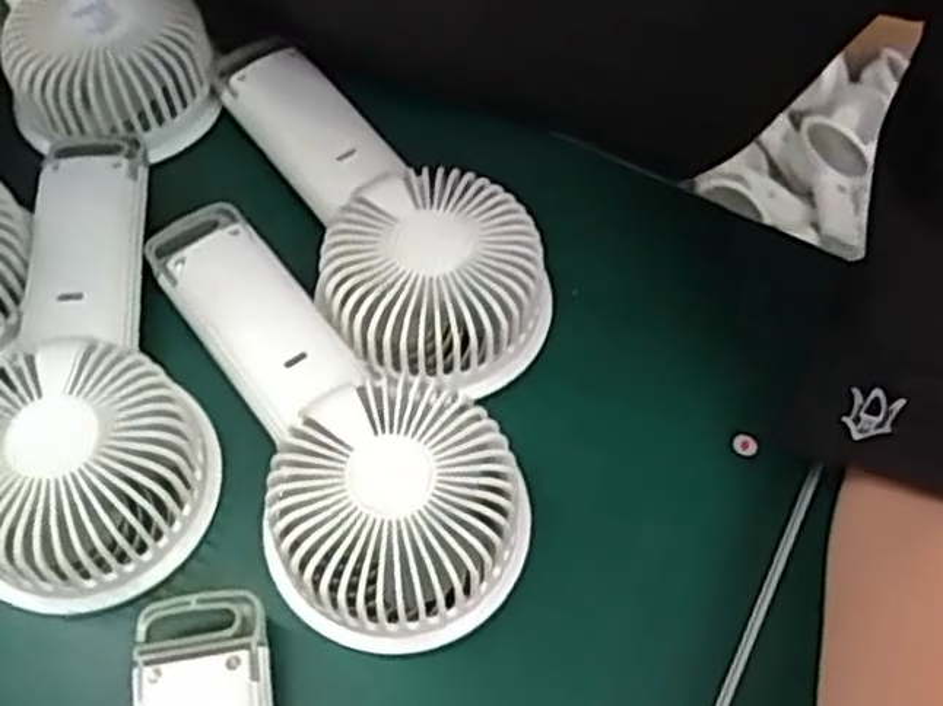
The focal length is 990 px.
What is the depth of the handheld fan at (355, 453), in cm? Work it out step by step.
Endpoints: (229, 203), (404, 654)
Real span ~ 16.9 cm
Span in pixels = sqrt((404 - 229)**2 + (654 - 203)**2) = 484 px
Distance from the camera = focal length * real span / span in pixels = 990 * 16.9 / 484 = 34.6 cm
